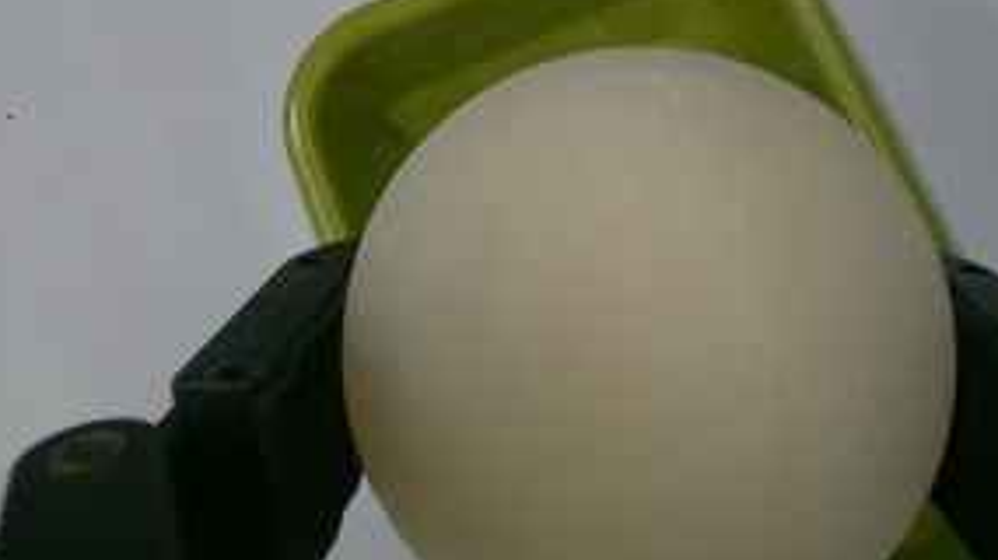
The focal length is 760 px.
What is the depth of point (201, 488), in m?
0.07
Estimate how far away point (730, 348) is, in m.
0.07
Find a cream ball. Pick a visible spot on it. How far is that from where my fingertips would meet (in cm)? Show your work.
Where the fingertips would meet: pixel (612, 274), depth ≈ 11.2 cm
Cream ball: pixel (649, 337), depth ≈ 6.7 cm
Ahead = object depth - fingertip depth = 6.7 - 11.2 = -4.5 cm
Right of the fingertips ≈ 0.0 cm
Down from the fingertips ≈ 0.3 cm
Total distance = √(ahead² + right² + down²) = √((-4.5)² + 0.0² + 0.3²) = 4.5 cm
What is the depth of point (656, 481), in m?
0.07
